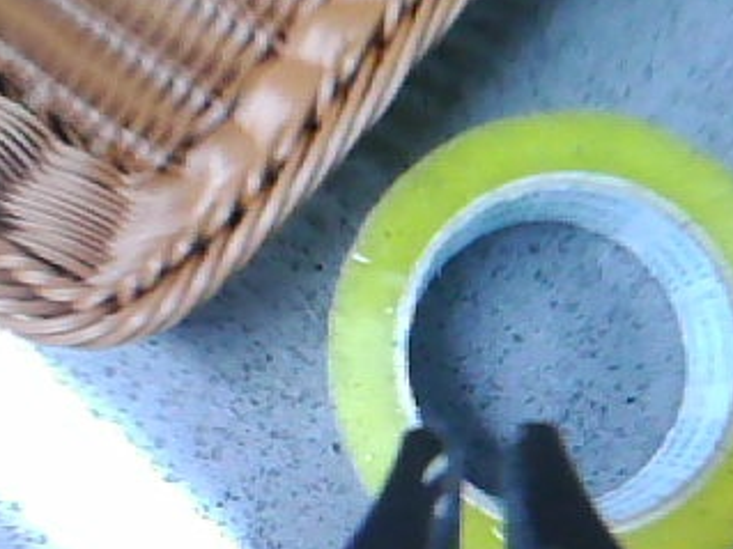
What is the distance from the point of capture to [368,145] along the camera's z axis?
306 millimetres

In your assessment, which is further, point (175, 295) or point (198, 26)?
point (198, 26)

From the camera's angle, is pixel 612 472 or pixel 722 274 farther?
pixel 612 472

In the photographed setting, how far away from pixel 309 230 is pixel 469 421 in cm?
6.6

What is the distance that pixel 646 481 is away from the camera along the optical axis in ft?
0.891

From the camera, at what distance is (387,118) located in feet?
1.004

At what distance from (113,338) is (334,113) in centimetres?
6.5

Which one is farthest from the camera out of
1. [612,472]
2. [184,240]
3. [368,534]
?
[612,472]

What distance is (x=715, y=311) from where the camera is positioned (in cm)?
26.1

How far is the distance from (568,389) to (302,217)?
0.085 meters

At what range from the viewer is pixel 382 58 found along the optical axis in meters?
0.242

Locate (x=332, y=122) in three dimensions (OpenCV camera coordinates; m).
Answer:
(-0.007, -0.033, 0.241)

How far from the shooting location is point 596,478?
0.294m

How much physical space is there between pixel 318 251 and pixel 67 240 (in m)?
0.070

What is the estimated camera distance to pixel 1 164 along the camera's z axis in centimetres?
27.3

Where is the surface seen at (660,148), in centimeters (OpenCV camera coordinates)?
(6.9, -2.9, 25.7)

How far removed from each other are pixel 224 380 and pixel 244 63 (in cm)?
8.4

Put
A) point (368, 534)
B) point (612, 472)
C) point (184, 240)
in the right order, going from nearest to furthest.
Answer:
point (368, 534), point (184, 240), point (612, 472)

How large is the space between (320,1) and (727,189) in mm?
118

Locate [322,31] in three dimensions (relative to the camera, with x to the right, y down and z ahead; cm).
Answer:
(-1.1, -6.0, 27.7)

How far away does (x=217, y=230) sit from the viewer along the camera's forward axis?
0.240 metres

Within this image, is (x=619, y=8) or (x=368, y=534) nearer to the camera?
(x=368, y=534)

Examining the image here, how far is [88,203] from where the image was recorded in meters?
0.278
